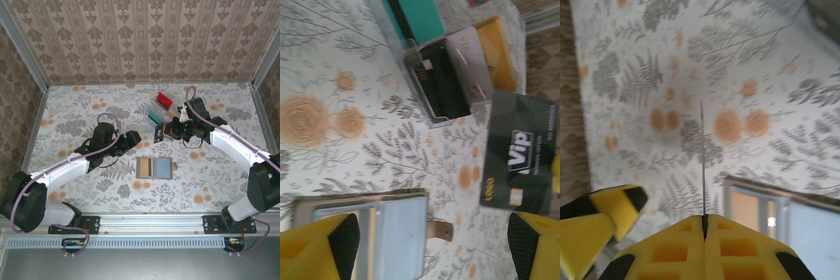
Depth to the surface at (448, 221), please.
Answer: about 331 millimeters
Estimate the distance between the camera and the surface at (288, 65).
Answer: about 175 millimeters
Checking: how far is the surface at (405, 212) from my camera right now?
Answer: about 249 millimeters
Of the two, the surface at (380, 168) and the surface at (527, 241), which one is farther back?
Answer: the surface at (380, 168)
